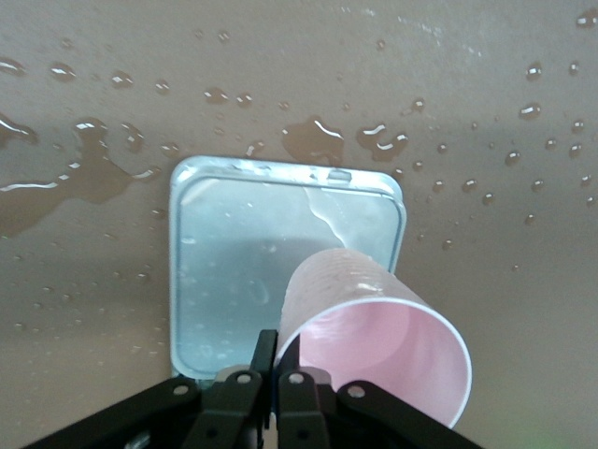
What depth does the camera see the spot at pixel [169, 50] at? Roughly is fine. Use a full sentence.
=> The spot at pixel [169, 50] has a depth from the camera of 8 in.
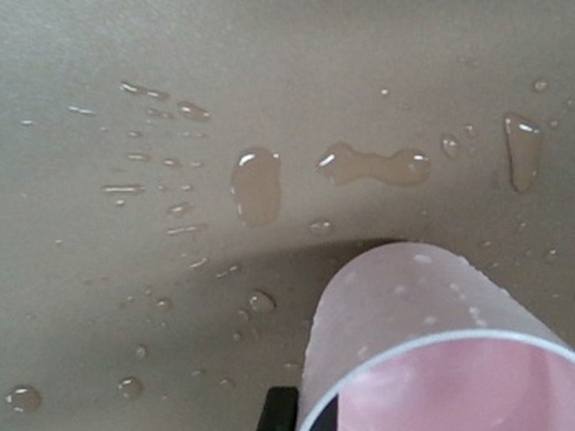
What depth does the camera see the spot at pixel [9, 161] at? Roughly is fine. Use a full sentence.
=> The spot at pixel [9, 161] has a depth from the camera of 8 in.
